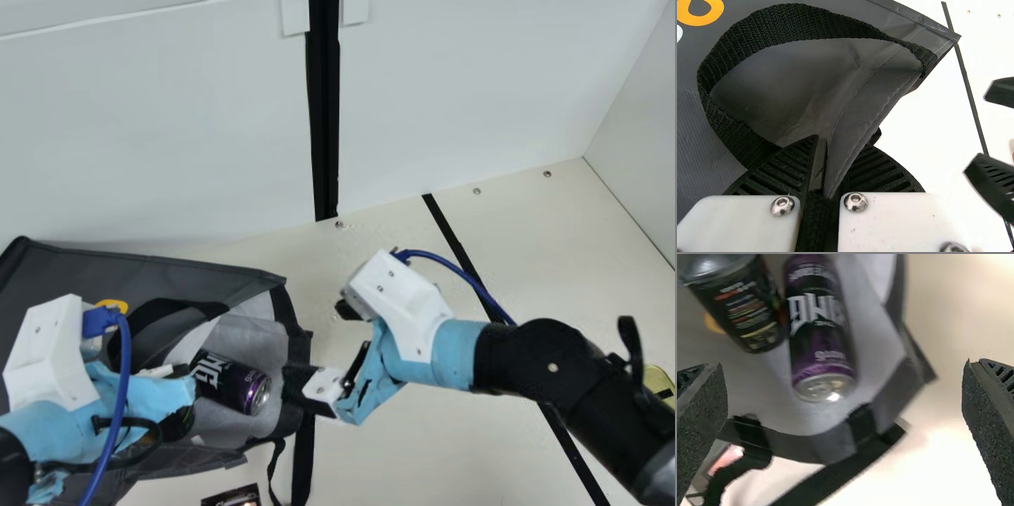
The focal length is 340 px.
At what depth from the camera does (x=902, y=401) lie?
0.26 meters

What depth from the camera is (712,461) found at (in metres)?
0.34

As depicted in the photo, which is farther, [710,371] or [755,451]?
[755,451]

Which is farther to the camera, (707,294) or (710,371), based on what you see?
(707,294)

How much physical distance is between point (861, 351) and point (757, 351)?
113 mm

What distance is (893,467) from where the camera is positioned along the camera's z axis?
11.96 inches

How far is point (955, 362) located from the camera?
32.7cm

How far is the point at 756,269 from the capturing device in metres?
0.29

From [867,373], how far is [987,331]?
13.3cm

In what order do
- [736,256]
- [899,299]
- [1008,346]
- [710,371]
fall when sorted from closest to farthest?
[710,371]
[899,299]
[736,256]
[1008,346]

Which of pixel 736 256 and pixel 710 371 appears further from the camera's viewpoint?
pixel 736 256

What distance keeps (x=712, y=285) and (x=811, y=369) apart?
0.11 metres

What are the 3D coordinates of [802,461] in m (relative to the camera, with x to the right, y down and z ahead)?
(-0.037, 0.071, 0.310)

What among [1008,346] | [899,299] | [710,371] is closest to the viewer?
[710,371]

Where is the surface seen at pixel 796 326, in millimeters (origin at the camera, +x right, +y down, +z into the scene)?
(-44, -48, 309)

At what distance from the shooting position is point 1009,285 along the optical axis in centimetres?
34.7

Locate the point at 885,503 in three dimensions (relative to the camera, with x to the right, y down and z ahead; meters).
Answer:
(0.034, 0.102, 0.294)

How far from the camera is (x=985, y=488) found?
0.924 ft

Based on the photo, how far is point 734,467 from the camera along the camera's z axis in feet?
1.01

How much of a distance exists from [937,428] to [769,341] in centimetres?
18.3

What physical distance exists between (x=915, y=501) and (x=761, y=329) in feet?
0.69

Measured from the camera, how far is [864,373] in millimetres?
309

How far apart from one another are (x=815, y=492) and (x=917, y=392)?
0.433 ft
